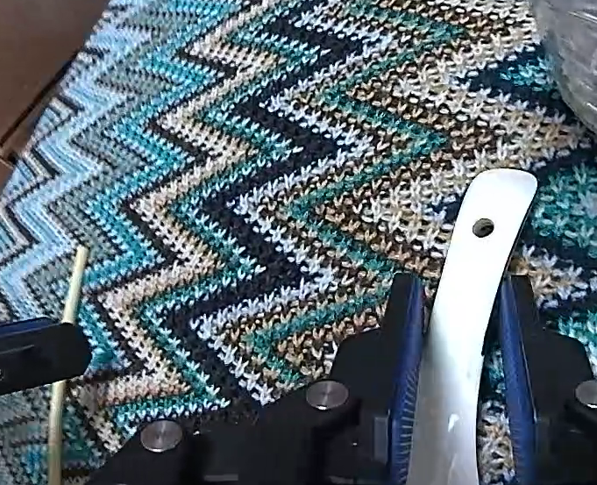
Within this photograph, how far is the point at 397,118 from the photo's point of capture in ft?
0.524

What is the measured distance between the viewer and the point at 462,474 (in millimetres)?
109

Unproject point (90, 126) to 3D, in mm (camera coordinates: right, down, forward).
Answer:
(-113, -55, 268)

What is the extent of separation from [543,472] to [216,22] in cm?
23.0

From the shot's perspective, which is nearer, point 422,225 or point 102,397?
point 422,225

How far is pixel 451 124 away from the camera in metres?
0.148

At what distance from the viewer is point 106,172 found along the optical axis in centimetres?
24.2

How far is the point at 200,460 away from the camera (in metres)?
0.082

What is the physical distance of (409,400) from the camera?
0.318 ft

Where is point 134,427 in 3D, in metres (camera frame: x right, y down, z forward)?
(-0.061, 0.065, 0.178)

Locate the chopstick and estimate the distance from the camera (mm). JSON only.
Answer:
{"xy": [57, 432], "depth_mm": 198}

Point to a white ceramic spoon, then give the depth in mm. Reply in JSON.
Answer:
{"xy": [449, 389], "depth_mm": 116}

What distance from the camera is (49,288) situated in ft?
0.784

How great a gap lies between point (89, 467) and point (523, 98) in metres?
0.200

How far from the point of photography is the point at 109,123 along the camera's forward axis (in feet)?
0.847

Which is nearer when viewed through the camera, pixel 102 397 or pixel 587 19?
pixel 587 19

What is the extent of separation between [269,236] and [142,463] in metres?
0.103

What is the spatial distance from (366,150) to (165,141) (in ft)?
0.329

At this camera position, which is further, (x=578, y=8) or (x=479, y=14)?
(x=479, y=14)
